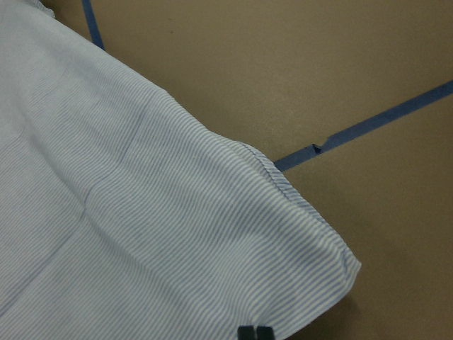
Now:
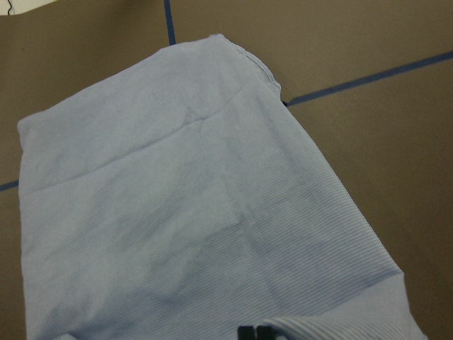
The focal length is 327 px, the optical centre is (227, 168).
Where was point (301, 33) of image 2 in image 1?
[307, 32]
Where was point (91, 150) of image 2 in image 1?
out of view
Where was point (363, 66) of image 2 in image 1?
[426, 70]
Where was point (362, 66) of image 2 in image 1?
[425, 71]
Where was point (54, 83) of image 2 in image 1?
out of view
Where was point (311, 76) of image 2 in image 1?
[347, 97]
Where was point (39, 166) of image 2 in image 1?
out of view
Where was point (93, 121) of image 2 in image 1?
out of view
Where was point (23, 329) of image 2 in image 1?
out of view
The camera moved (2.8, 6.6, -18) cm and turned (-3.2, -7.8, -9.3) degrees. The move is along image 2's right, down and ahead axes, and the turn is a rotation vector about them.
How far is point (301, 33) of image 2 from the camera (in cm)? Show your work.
Same point in image 1: (307, 32)
Lens distortion: small
Corrected for the turn = (307, 32) rotated by (3.2, 7.8, 9.3) degrees = (383, 22)
Disparity in x = 383 − 301 = 82 px
Pixels from centre = 383 − 227 = 156 px
Depth = (focal length × move right − pixels from centre × move ahead) / disparity = (327 × 2.8 − 156 × (-18)) / 82 = (915.6 − (-2808)) / 82 = 3723.6 / 82 = 45.4 cm
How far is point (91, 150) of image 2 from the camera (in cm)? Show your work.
Same point in image 1: out of view, so can't triangulate
Depth ≈ 42.7 cm
